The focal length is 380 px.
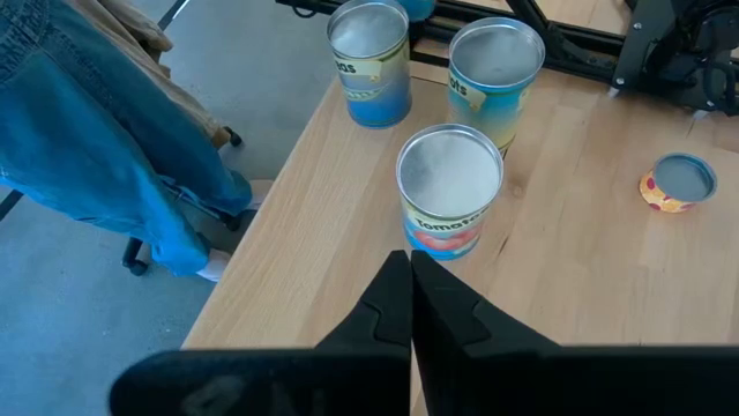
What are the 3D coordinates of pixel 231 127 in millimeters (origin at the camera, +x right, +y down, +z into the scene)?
(-584, -332, 1581)

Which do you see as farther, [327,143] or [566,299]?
[566,299]

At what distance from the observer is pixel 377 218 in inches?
13.02

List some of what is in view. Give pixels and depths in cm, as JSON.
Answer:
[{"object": "tomato can", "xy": [449, 190], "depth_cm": 23.3}]

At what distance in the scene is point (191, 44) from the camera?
182.9 centimetres

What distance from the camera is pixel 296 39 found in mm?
1740

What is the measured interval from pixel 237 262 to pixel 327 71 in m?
1.46

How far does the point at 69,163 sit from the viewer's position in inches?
27.29

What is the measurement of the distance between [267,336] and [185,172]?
2.902 feet

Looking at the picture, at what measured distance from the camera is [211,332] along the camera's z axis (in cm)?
31.2

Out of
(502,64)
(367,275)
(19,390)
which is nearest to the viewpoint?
(502,64)

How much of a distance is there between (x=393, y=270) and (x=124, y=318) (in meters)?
1.60

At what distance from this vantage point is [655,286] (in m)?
0.41

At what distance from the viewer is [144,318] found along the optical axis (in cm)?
133.6

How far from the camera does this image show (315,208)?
0.34m

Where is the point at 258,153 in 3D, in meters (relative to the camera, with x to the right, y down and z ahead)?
(-0.450, -0.213, 1.515)

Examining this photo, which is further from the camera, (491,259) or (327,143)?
(491,259)

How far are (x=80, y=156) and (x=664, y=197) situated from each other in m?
0.94
